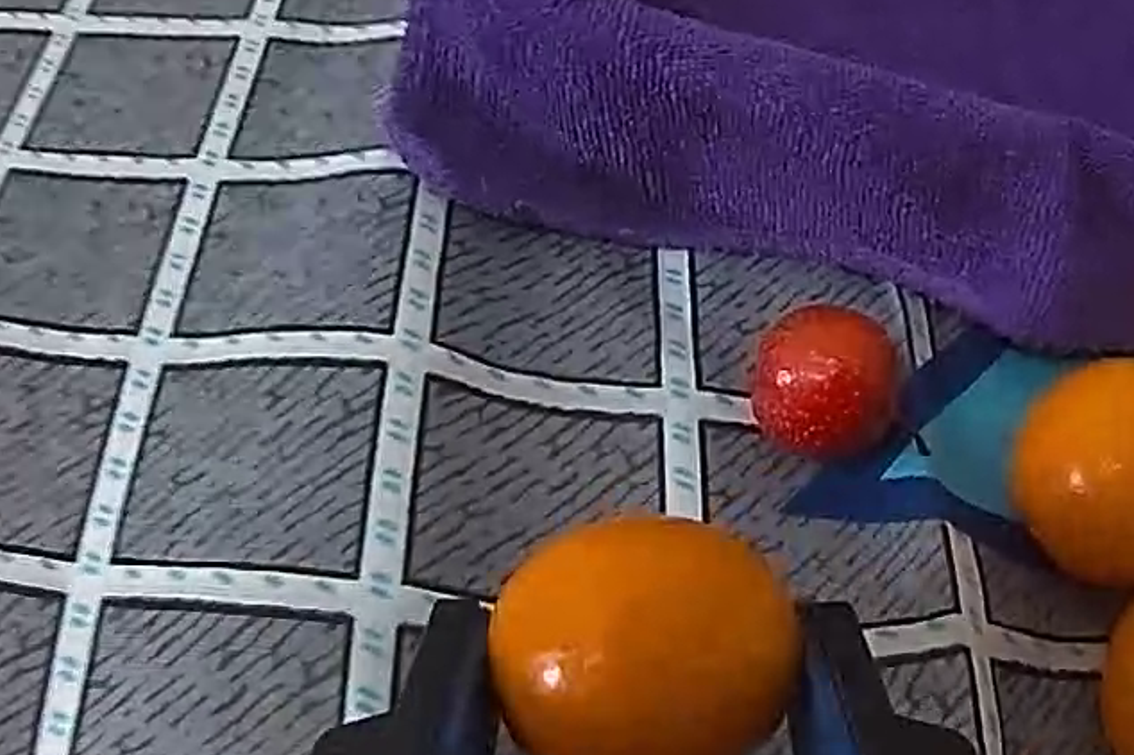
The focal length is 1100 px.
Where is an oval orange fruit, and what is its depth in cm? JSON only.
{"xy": [644, 653], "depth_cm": 9.9}
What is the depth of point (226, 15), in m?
0.207
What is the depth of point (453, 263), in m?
0.174
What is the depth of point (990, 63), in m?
0.231
